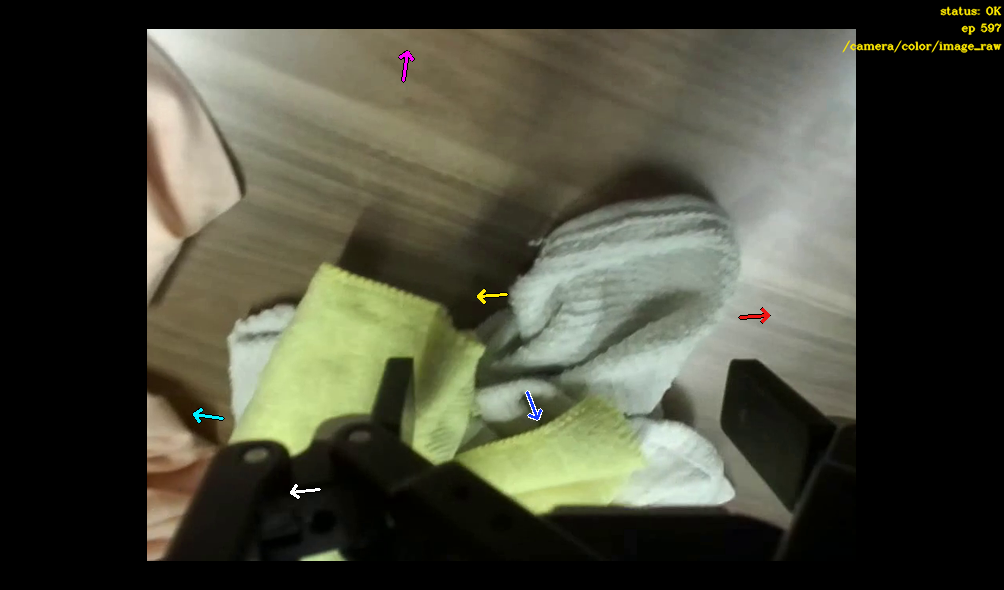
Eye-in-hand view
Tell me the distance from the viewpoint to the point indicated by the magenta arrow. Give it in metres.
0.175 meters.
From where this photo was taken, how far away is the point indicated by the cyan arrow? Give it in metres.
0.253 meters.
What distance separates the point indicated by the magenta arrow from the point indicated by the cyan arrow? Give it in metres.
0.185 meters.
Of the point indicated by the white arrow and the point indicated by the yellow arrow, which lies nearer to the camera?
The point indicated by the white arrow.
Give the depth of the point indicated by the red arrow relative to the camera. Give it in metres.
0.256 meters.
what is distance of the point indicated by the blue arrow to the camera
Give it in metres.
0.223 meters.
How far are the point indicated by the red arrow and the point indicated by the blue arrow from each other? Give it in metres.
0.112 meters.
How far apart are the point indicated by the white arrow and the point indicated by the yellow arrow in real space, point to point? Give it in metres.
0.134 meters.
